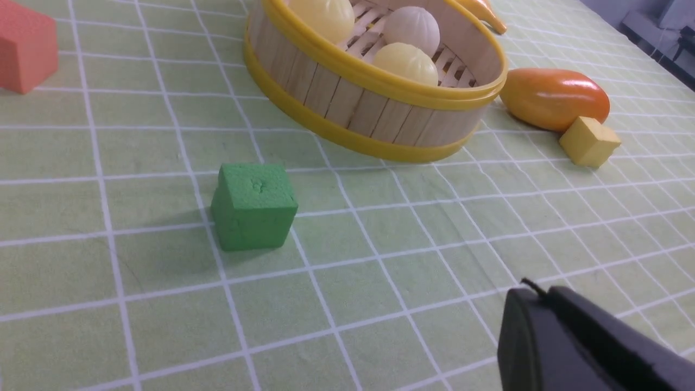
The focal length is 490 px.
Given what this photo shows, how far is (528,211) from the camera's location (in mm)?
397

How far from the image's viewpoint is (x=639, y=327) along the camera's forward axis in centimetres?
34.9

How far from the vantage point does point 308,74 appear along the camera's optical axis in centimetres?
34.1

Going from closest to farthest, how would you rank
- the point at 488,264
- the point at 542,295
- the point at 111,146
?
the point at 542,295 < the point at 111,146 < the point at 488,264

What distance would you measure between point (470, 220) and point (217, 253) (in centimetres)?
18.9

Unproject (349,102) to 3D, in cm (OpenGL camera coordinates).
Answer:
(0.0, 6.9, -34.3)

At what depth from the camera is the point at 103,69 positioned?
1.058 ft

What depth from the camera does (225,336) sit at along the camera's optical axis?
0.759ft

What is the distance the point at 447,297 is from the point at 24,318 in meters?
0.217

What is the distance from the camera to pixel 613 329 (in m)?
0.096

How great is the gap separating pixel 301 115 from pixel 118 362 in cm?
21.1

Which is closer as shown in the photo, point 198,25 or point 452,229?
point 452,229

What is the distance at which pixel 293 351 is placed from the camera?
0.239 meters

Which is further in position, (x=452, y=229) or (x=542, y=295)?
(x=452, y=229)

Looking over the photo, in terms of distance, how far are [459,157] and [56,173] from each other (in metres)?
0.292

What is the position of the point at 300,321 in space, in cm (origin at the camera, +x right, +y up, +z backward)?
(-2.5, -6.1, -25.1)

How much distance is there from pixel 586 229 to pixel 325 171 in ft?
0.751

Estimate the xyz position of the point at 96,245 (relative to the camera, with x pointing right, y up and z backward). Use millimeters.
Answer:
(-122, -21, -238)

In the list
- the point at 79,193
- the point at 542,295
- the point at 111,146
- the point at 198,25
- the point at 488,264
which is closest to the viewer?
the point at 542,295

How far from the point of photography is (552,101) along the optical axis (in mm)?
476

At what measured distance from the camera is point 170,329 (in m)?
0.224

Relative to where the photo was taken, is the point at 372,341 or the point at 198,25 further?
the point at 198,25

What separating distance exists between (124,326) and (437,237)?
0.656ft
